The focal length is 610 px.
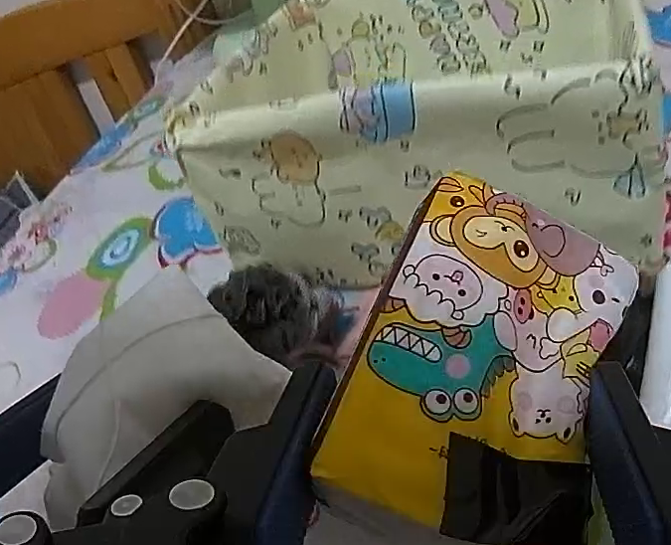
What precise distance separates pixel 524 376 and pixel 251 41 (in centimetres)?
25.7

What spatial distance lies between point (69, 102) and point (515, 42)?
822mm

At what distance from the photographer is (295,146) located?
0.23 metres

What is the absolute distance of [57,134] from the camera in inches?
38.22

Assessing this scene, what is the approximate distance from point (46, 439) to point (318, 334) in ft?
0.39

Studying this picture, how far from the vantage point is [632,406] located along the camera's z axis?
0.304 ft

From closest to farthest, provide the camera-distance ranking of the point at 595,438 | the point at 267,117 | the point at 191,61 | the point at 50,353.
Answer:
the point at 595,438
the point at 267,117
the point at 50,353
the point at 191,61

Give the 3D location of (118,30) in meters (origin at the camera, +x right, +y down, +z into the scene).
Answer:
(-0.321, -0.330, 0.786)

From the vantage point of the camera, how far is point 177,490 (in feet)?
0.26

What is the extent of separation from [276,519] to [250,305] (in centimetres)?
14.5

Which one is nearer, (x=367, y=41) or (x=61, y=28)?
(x=367, y=41)

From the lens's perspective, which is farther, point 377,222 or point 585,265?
point 377,222

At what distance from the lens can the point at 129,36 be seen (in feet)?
2.58

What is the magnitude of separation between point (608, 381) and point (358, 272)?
17.5 centimetres

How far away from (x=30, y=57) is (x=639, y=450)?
102.6cm

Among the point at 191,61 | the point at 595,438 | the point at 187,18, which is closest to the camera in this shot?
the point at 595,438

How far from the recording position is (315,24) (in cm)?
34.7

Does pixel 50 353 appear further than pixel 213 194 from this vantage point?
Yes

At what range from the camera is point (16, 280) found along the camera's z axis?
418 millimetres

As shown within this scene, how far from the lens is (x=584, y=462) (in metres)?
0.10

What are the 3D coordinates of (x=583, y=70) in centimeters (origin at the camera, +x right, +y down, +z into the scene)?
(7.8, -6.5, 17.6)

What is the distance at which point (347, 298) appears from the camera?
0.28 meters

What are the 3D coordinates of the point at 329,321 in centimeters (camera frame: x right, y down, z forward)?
(-0.3, 2.0, 25.3)
